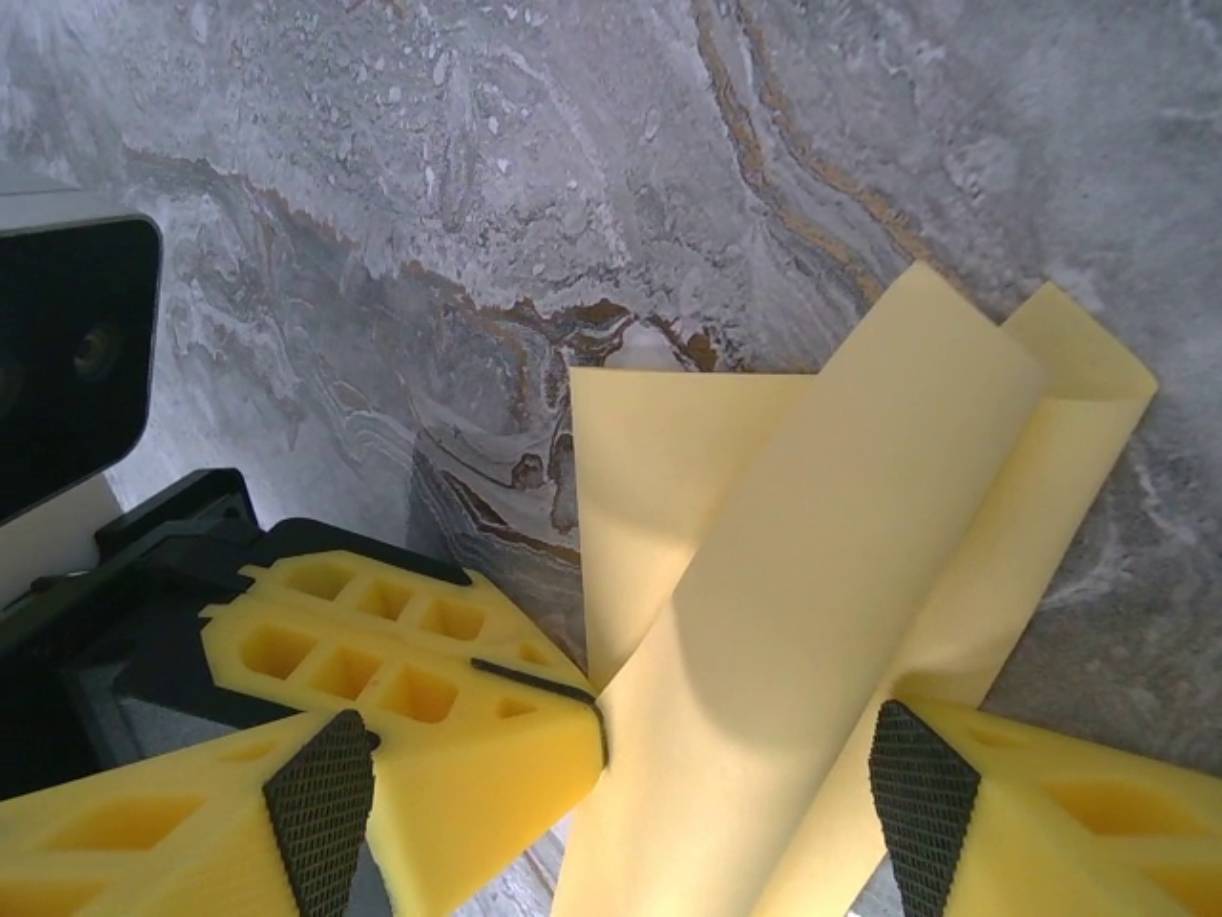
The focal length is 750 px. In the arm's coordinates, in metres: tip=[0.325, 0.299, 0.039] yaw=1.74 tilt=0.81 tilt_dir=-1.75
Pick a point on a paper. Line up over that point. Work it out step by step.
Paper: at (948, 449)
Spot straight below the gripper: (688, 702)
Error right in the image ≈ 0.030 m
Error up in the image ≈ 0.038 m
Image right, in the arm's axes = (cos(yaw), sin(yaw)) = (cos(1.74), sin(1.74)) = (-0.168, 0.986)
Image up, in the arm's axes = (-sin(yaw), cos(yaw)) = (-0.986, -0.168)
Move = error right × image right + error up × image up = 0.030 × (-0.168, 0.986) + 0.038 × (-0.986, -0.168) = (-0.043, 0.023) m
Target = tip + move = (0.325, 0.299) + (-0.043, 0.023) = (0.282, 0.322) m
Distance to move = √((-0.043)² + 0.023²) = 0.049 m
Lined up before the move (within 0.02 m)? 0.049 ≥ 0.02, so no
